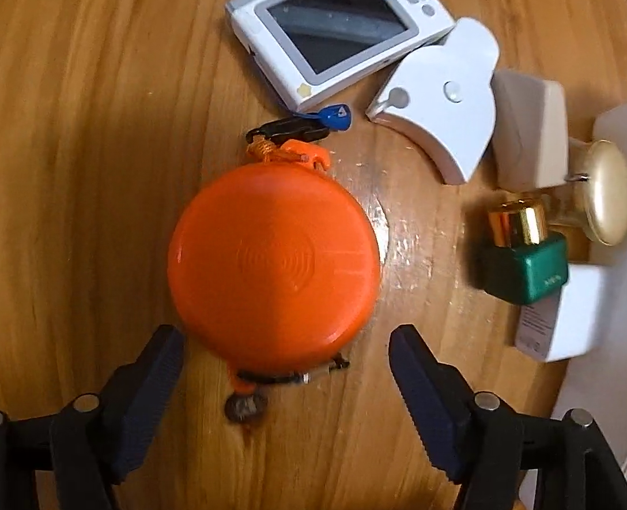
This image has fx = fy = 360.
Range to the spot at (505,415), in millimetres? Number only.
68
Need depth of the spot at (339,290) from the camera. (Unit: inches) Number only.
4.5
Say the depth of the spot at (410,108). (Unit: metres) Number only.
0.136
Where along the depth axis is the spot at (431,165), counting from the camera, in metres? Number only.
0.160
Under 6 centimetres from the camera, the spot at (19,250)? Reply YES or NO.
NO
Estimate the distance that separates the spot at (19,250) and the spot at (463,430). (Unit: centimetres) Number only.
20.0
